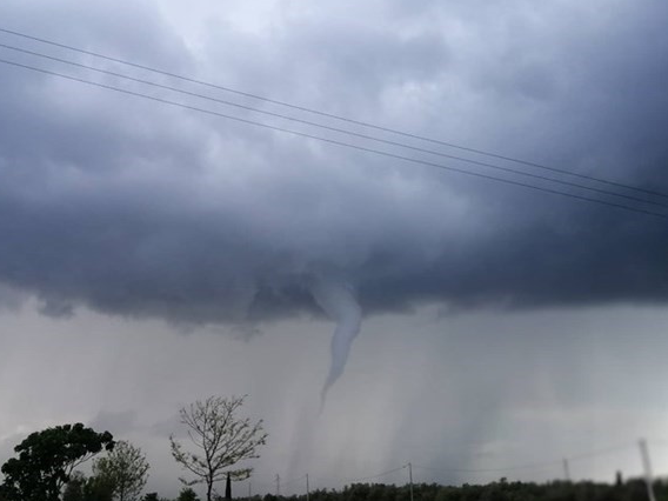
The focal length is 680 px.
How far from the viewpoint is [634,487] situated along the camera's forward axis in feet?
12.5

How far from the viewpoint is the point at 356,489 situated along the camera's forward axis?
26.7 m

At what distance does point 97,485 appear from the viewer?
4372 cm

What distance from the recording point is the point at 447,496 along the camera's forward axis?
7587 millimetres

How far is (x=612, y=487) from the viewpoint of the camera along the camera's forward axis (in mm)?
3888

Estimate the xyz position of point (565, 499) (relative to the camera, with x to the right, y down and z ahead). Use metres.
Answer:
(1.32, 1.43, 4.11)

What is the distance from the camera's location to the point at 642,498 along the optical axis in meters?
3.71

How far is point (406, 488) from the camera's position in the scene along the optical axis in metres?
17.2

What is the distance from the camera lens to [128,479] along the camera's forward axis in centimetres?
4552

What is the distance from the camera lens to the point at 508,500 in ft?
16.3
